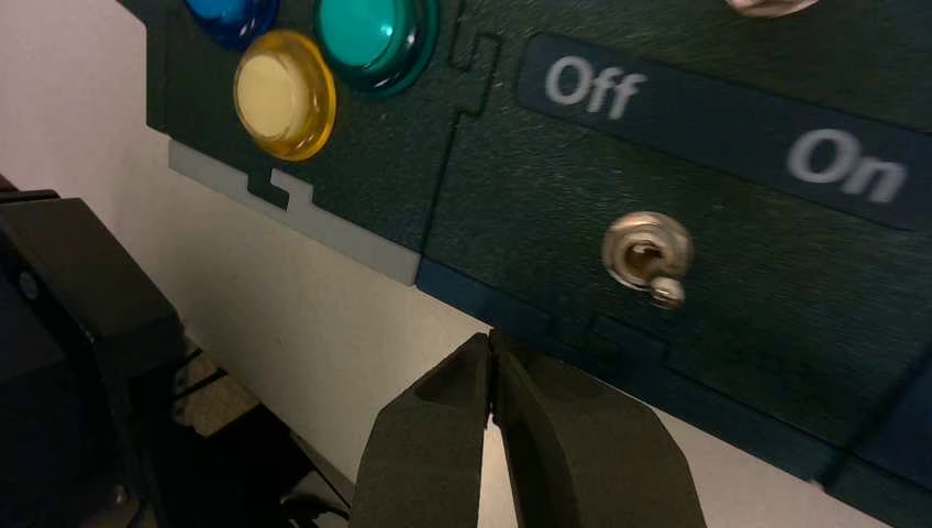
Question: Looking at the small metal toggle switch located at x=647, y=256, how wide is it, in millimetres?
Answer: I'd estimate 17 mm.

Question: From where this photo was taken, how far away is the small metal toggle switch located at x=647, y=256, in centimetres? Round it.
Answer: The depth is 10 cm.

